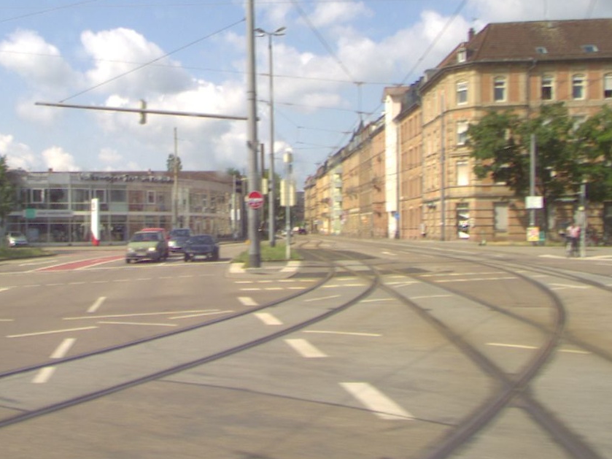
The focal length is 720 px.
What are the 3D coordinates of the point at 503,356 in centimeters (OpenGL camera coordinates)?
(225, -144, -905)

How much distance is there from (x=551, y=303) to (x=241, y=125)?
14.2m

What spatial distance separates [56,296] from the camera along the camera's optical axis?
49.9 feet

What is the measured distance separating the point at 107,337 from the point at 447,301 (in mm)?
7956

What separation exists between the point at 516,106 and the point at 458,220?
10.8 metres

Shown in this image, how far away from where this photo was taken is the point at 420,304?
48.2 feet

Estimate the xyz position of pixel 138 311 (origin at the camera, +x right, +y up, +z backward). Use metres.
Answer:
(-3.03, -1.42, -12.66)

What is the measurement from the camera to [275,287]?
18.5 metres

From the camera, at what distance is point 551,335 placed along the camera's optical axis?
1082cm

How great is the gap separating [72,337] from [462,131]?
2145 inches

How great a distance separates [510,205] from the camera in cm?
6837

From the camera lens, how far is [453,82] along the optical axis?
227 feet

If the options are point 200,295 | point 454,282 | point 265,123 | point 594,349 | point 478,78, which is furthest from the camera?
point 478,78

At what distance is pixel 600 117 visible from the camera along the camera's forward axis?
5903 cm

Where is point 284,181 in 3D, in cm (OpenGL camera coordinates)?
(-107, 209, -3287)

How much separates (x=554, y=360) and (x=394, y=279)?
42.1ft

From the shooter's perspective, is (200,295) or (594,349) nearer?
(594,349)

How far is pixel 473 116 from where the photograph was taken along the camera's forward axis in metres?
68.1

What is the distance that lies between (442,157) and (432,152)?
329 cm

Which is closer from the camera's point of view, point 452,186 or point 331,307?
point 331,307

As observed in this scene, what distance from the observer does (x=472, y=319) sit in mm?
12354

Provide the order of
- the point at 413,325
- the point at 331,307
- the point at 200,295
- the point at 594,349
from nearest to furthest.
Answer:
the point at 594,349 → the point at 413,325 → the point at 331,307 → the point at 200,295

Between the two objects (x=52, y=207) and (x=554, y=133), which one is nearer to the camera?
(x=554, y=133)
